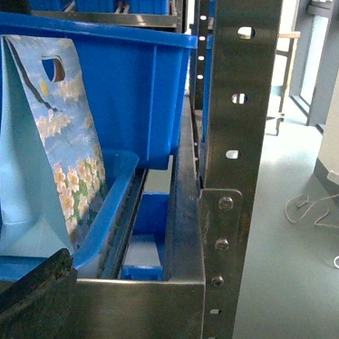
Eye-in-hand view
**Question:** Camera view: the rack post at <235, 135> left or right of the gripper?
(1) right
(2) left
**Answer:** 1

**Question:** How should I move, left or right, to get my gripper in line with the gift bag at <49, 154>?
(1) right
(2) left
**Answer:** 2

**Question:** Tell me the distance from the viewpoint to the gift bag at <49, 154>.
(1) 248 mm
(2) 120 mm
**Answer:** 1

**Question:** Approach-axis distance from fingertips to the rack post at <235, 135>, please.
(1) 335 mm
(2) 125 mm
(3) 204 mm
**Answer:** 3

